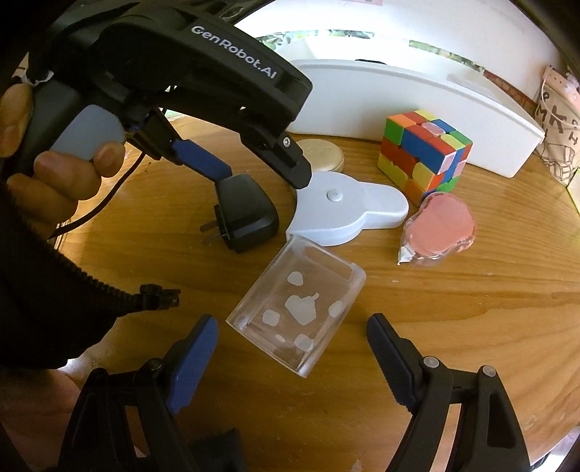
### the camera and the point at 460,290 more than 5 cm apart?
yep

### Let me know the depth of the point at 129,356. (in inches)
Close to 4.7 in.

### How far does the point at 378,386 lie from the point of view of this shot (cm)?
10.1 cm.

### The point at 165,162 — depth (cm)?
It's 22.3 cm away.

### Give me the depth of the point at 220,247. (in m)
The depth is 0.153 m.

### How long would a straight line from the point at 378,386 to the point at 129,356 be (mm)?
167 mm or so.

